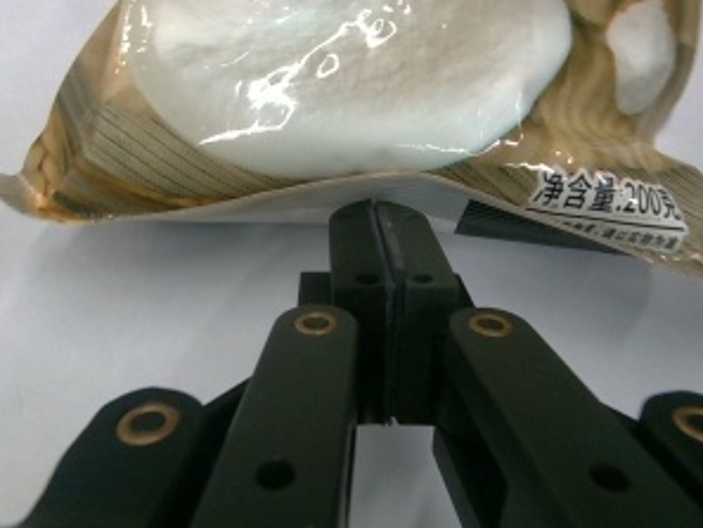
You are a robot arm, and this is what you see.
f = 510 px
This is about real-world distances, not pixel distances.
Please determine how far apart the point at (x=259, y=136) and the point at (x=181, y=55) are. My estimate is 2.1 cm.
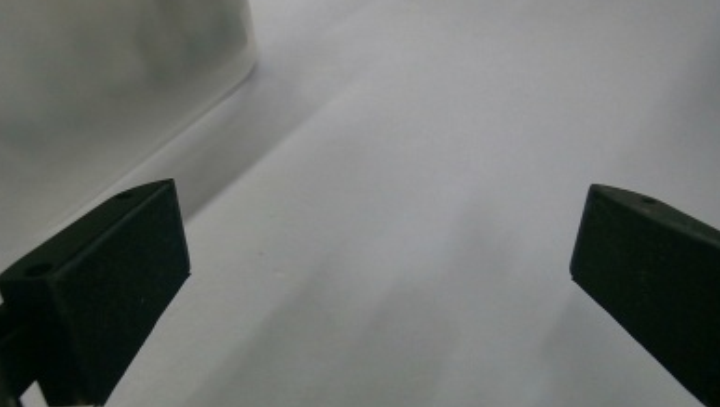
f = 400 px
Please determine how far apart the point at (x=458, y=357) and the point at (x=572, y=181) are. My estimate is 8.1 cm.
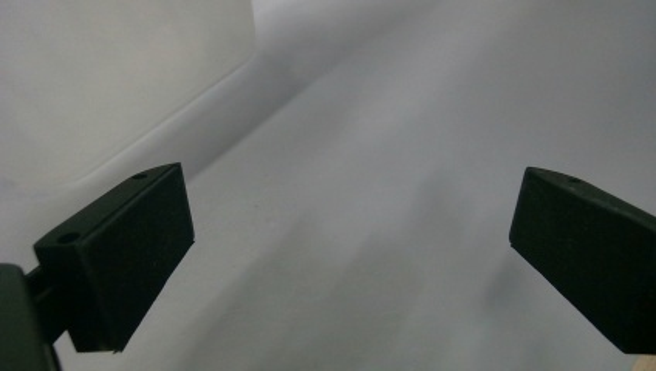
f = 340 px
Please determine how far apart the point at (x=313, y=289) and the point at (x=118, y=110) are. My estimate is 11.0 cm.
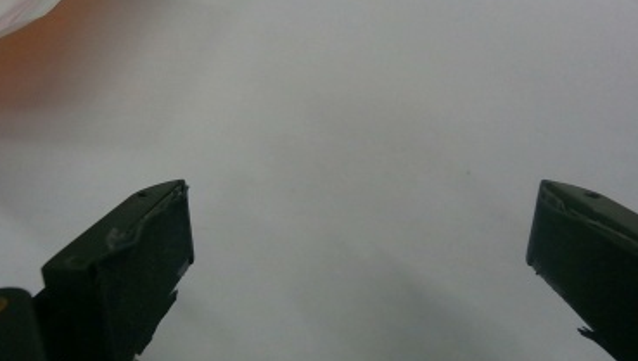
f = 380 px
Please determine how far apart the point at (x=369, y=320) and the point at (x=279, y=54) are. My estimate is 13.7 cm.
